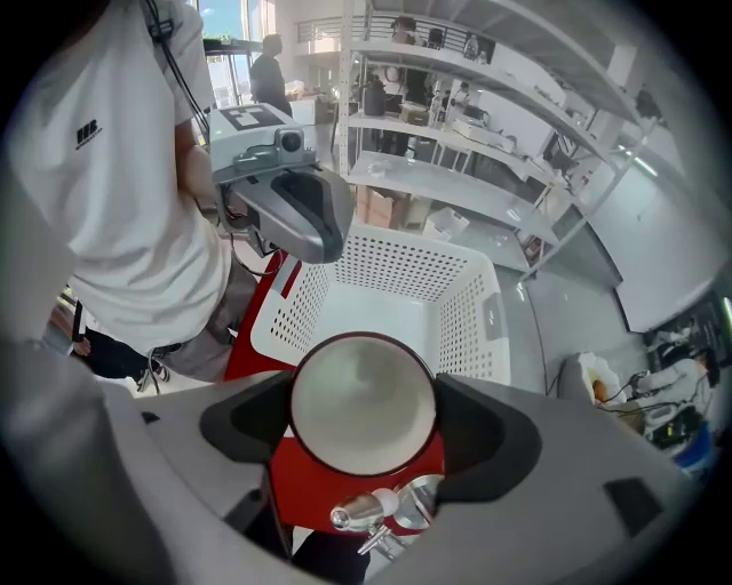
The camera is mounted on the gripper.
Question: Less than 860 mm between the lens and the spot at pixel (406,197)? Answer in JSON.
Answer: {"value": false}

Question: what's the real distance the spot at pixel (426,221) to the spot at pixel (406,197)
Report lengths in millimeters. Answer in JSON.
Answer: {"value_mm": 303}

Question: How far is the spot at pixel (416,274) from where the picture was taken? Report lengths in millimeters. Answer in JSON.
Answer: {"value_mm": 399}

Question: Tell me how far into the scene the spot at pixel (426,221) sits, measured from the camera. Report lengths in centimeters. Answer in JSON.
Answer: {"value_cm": 137.9}

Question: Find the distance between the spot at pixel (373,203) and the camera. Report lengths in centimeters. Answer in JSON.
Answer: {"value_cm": 129.0}

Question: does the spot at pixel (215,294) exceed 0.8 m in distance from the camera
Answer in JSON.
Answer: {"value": false}

